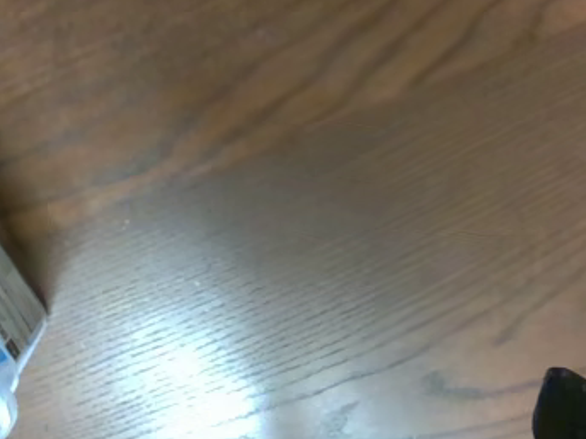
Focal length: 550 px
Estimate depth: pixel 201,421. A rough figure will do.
0.36 m.
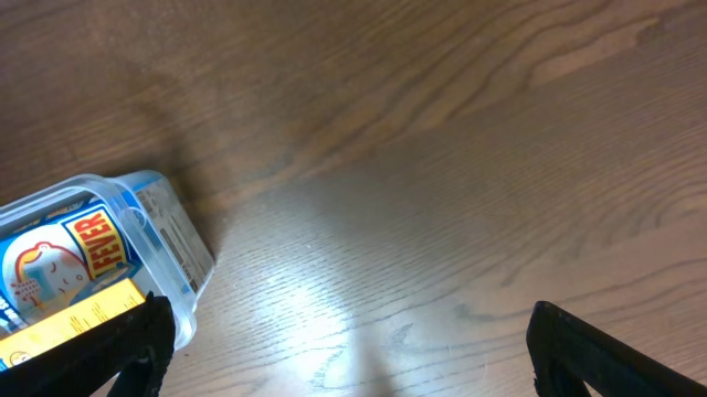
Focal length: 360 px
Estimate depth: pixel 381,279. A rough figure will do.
0.35 m.
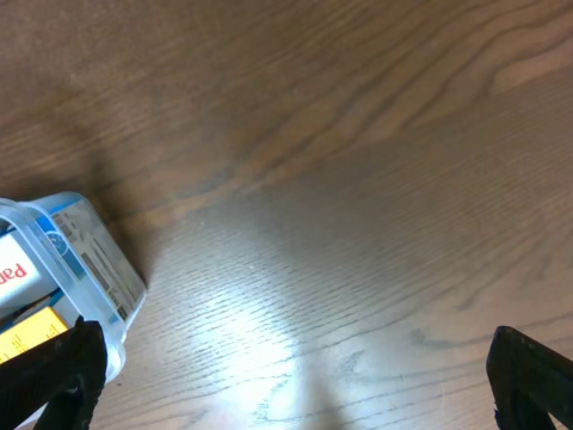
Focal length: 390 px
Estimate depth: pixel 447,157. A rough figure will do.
0.32 m.
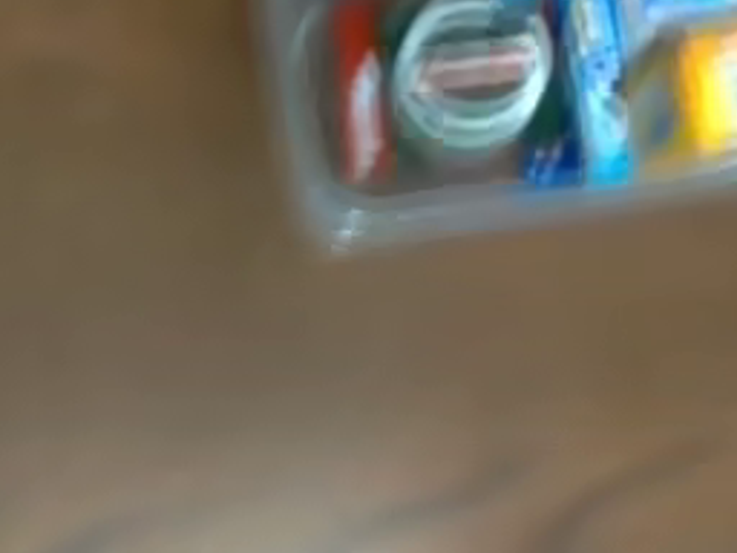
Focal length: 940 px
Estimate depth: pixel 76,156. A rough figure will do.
0.39 m.
